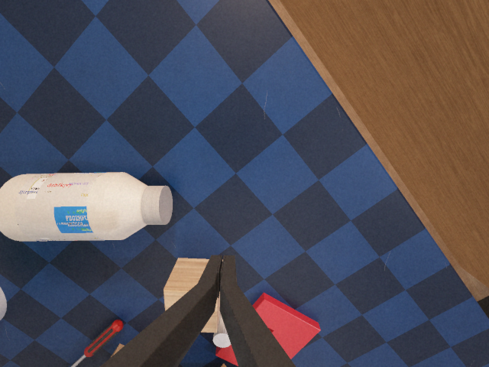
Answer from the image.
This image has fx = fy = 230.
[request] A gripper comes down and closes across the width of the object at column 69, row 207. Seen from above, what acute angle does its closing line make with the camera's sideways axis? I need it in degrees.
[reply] Approx. 86 degrees.
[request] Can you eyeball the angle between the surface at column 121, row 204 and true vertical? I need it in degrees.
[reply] Approx. 51 degrees.
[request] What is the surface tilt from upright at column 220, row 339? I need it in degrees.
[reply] Approx. 90 degrees.
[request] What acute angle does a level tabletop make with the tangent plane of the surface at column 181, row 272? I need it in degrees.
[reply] Approx. 90 degrees.
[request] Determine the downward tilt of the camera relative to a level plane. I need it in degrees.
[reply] Approx. 72 degrees.
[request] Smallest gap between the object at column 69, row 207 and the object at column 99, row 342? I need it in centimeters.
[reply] Approx. 11.5 cm.
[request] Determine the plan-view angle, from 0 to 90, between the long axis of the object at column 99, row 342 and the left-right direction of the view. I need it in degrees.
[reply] Approx. 45 degrees.
